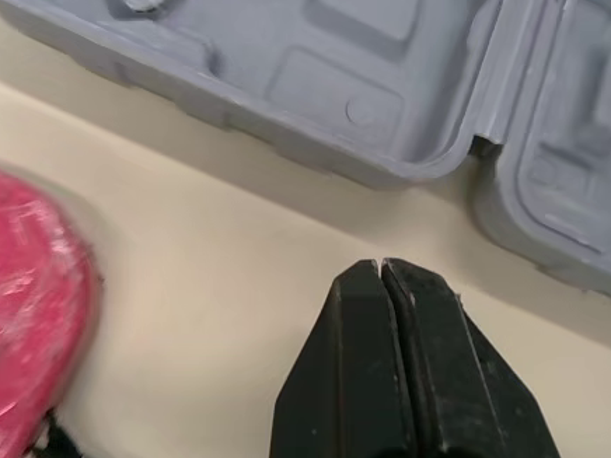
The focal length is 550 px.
**In this image, which is closer: the surface at (x=30, y=310) or the surface at (x=557, y=329)?**
surface at (x=30, y=310)

**Depth reading at the surface at (x=128, y=175)? (in meters) Digits only.**
0.130

**Distance of the surface at (x=201, y=258) from the lens? (in meters) Digits only.**
0.129

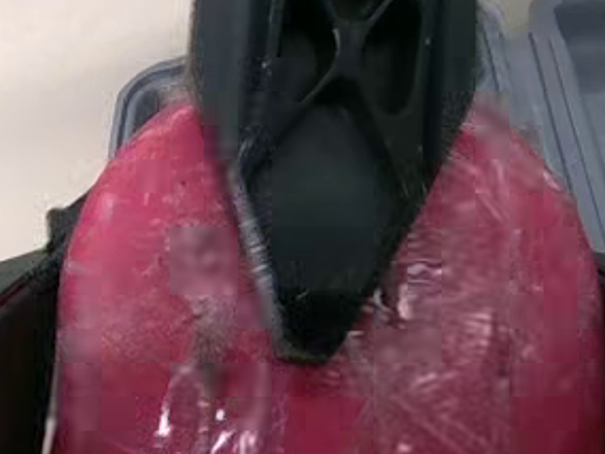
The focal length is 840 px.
**Depth reading at the surface at (x=398, y=368)? (in meters) Digits only.**
0.082

**Distance of the surface at (x=264, y=359) from the lens? (in meters) Digits only.**
0.081

